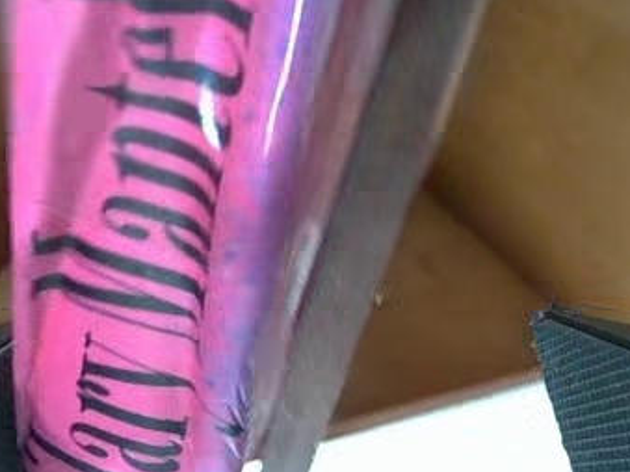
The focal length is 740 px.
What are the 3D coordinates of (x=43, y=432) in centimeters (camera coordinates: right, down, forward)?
(-2.9, 2.1, 7.4)

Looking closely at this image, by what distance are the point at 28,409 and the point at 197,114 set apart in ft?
0.123

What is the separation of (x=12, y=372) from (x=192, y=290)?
0.093 ft

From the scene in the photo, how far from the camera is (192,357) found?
0.234 ft

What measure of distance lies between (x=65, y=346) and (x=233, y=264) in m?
0.019

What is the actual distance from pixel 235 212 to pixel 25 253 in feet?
0.070

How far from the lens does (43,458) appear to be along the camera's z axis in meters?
0.076

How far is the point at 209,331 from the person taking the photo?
0.071 metres

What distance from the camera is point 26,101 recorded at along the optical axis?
0.206ft

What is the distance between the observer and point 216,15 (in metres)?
0.060

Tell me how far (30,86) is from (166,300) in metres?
0.023

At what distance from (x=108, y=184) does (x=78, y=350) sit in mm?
17

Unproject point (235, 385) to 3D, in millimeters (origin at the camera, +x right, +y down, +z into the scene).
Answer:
(-8, 15, 74)

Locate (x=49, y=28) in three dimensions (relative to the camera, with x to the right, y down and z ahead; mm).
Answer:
(-22, -17, 60)

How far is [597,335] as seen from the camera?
95 mm

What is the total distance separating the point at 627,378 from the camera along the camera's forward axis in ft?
0.288

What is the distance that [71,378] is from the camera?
2.77 inches

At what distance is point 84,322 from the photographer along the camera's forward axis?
0.068 metres
